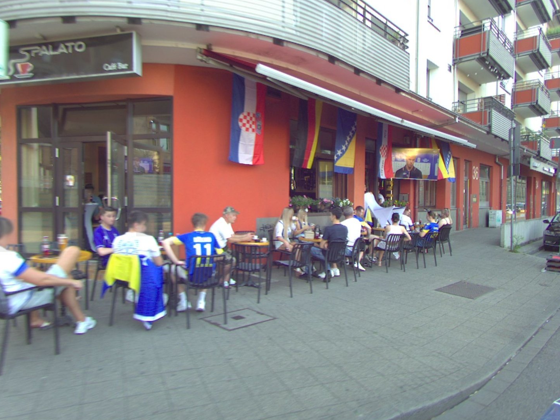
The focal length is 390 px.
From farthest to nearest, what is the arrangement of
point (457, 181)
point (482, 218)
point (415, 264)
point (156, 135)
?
point (482, 218) → point (457, 181) → point (415, 264) → point (156, 135)

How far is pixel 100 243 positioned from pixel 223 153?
303 centimetres

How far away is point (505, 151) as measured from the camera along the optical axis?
20.7 meters

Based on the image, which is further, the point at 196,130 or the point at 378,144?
the point at 378,144

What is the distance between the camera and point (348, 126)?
964 centimetres

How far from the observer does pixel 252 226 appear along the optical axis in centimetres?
772

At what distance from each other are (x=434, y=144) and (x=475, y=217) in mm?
6139

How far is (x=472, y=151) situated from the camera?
17.7 meters

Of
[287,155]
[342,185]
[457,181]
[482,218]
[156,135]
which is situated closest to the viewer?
[156,135]

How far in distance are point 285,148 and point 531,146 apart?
17.4 m

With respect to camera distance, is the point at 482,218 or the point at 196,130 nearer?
the point at 196,130

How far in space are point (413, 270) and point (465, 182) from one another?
33.9 ft

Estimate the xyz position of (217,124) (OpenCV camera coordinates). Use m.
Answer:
(-1.19, -1.54, 7.23)

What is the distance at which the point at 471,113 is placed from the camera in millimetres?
15270

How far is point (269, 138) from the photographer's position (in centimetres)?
803

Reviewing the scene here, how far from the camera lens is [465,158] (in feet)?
55.8

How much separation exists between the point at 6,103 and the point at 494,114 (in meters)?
15.3

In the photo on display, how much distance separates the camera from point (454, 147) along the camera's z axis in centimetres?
1598

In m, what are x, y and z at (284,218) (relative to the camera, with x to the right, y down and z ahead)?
(0.08, 0.17, 7.61)

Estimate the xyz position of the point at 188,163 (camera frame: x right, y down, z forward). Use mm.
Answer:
(-1695, -826, 7063)

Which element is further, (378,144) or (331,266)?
(378,144)

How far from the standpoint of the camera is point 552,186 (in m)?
34.9

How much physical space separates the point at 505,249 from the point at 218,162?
9.27 meters
